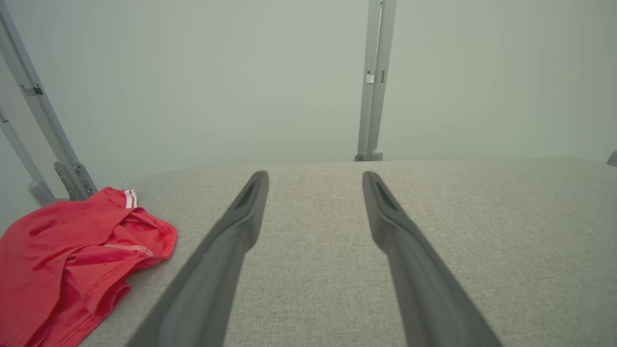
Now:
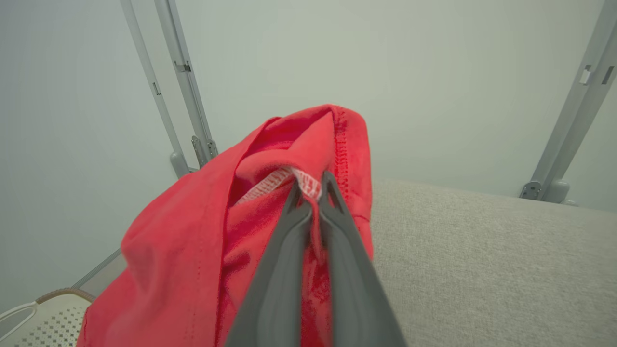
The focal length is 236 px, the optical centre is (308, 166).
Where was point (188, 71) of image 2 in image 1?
[39, 94]
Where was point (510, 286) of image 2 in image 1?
[287, 206]
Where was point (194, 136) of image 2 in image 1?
[56, 162]
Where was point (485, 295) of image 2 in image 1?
[271, 213]
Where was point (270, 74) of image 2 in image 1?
[133, 91]
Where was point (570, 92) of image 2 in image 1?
[360, 90]
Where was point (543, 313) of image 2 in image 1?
[300, 214]
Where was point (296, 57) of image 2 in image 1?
[156, 74]
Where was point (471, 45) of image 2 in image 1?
[292, 62]
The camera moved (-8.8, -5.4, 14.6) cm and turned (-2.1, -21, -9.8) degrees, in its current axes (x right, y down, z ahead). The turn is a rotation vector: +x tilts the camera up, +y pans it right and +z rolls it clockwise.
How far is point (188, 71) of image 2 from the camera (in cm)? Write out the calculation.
Match in image 1: (39, 94)
Lens distortion: too large to triangulate
Depth ≈ 74.2 cm
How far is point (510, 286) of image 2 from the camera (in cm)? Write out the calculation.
Match in image 1: (287, 206)
Lens distortion: too large to triangulate
Depth ≈ 20.0 cm
